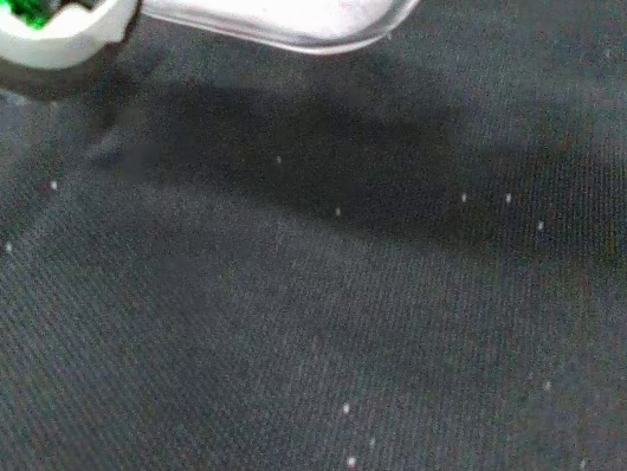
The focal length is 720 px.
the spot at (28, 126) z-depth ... 13.1 cm
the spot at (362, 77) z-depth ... 14.3 cm
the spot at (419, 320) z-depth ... 10.0 cm
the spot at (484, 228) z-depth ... 11.3 cm
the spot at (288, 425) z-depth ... 8.9 cm
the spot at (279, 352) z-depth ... 9.7 cm
